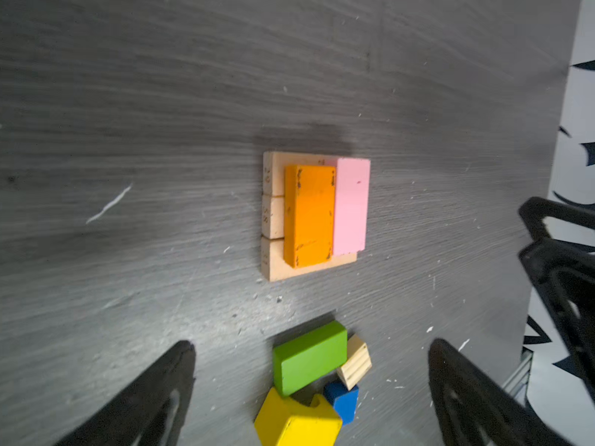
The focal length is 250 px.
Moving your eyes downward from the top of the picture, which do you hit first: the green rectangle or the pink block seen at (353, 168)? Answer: the pink block
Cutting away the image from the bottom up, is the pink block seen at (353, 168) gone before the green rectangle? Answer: no
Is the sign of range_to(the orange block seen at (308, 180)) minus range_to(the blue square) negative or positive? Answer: negative
